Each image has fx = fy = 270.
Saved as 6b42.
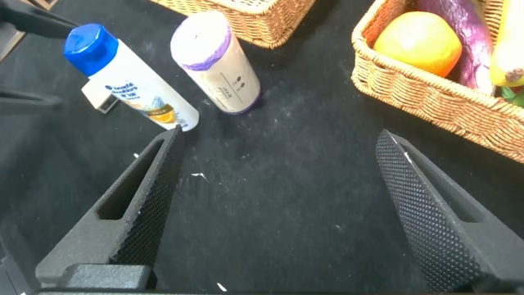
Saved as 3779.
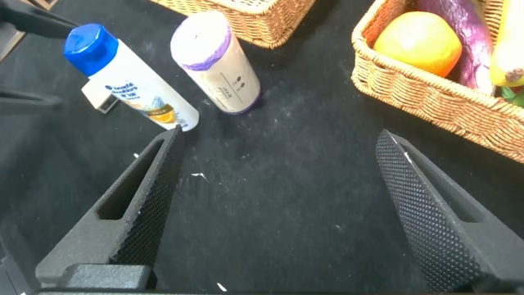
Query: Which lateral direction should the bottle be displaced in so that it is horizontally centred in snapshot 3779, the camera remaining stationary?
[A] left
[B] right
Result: B
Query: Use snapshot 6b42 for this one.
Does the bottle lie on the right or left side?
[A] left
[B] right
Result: A
